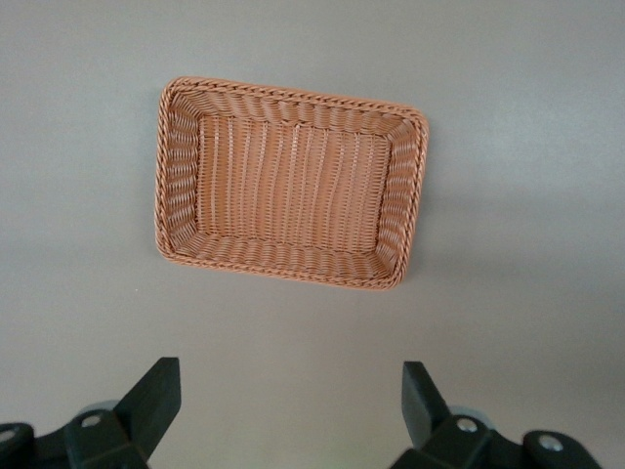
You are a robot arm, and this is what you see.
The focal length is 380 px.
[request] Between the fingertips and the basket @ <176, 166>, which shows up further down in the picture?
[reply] The fingertips.
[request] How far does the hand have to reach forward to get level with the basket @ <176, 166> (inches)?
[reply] 14.2 inches.
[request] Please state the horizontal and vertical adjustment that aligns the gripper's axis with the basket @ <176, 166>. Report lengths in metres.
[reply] Left: 0.179 metres, then up: 0.129 metres.
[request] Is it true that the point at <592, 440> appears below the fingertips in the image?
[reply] Yes.
